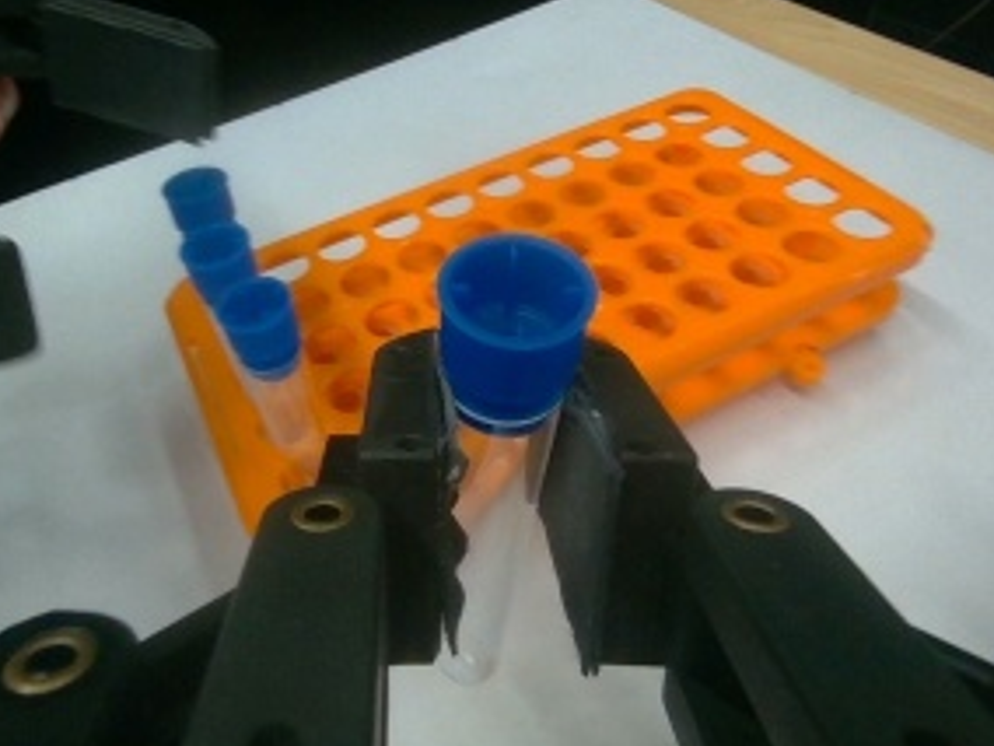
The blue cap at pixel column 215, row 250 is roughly 1.5 cm across.
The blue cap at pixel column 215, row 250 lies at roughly 17.1 cm from the camera.
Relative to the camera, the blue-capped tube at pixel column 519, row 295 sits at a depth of 7.1 cm.
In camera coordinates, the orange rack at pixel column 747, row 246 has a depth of 25.4 cm.
